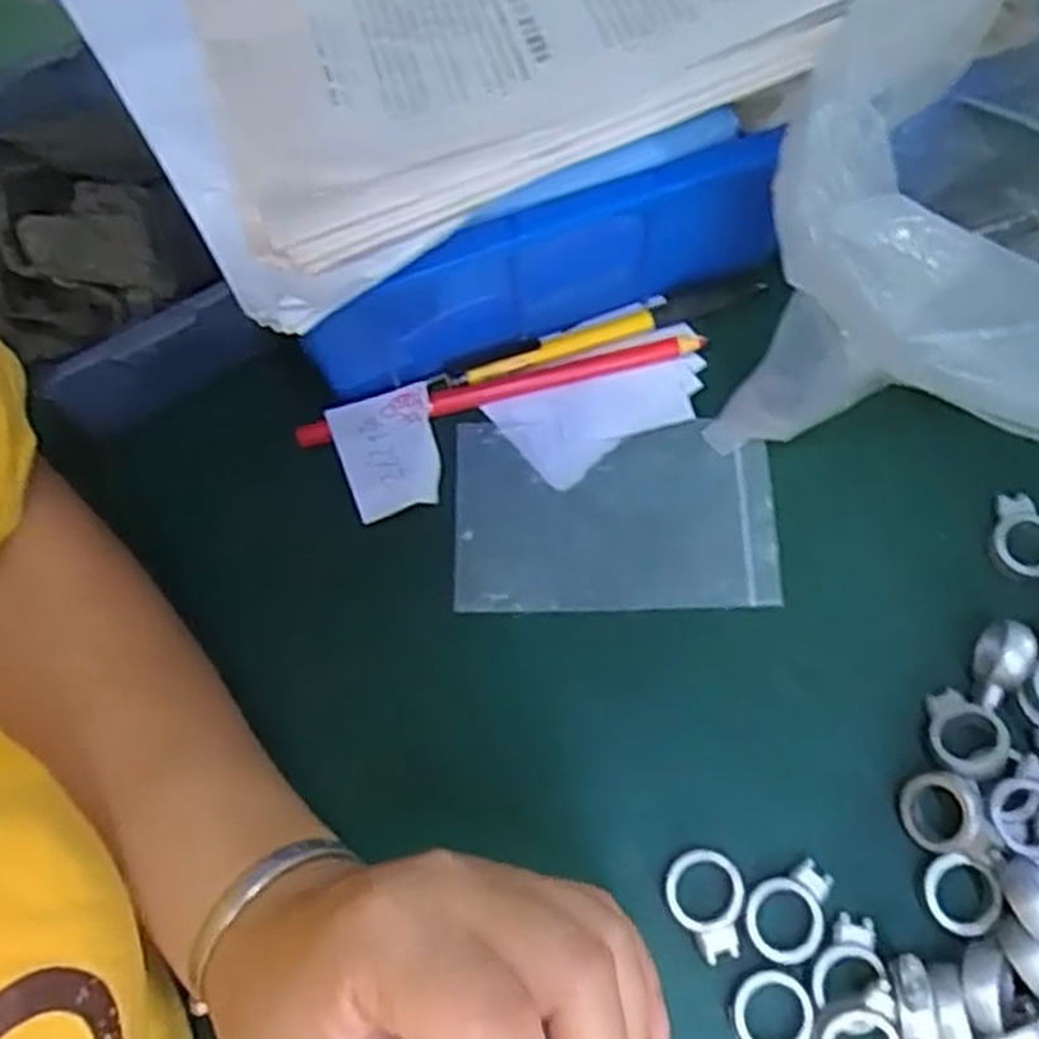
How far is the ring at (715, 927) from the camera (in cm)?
31.6
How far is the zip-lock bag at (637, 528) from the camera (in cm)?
37.5
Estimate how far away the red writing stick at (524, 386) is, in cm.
39.2
